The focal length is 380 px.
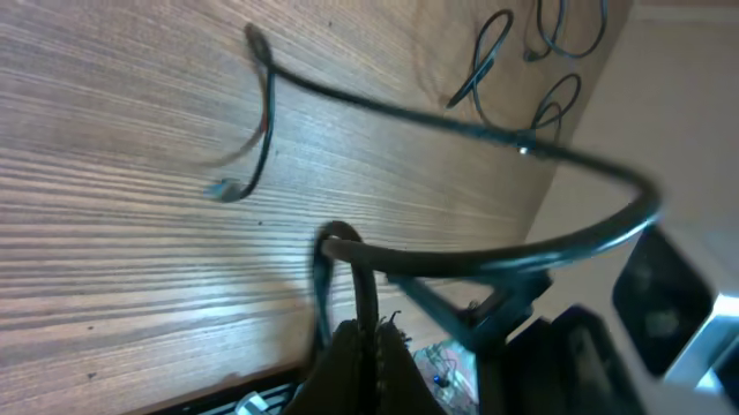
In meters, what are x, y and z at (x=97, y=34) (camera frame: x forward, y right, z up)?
(0.208, -0.154, 0.099)

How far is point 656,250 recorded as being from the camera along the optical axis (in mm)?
132

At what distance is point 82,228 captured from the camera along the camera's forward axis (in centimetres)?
24.1

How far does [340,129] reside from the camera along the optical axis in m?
0.360

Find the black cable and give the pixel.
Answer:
(462, 128)

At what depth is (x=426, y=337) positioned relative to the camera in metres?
0.700

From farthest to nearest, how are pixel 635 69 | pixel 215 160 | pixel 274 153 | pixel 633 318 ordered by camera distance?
pixel 635 69 > pixel 274 153 > pixel 215 160 > pixel 633 318

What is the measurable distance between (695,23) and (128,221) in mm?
987

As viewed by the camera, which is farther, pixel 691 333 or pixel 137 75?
pixel 137 75

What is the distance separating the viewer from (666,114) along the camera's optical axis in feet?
2.400

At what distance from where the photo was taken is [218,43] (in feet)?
0.834

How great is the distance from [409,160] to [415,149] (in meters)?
0.016

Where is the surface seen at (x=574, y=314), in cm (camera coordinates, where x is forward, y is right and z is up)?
(18.3, 10.0, -5.2)

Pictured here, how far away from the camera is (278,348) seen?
42.4 cm

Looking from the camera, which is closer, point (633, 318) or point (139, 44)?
point (633, 318)

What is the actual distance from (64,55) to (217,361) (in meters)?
0.286

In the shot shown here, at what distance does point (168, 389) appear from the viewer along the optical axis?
0.337 meters

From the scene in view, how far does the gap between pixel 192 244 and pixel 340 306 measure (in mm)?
221
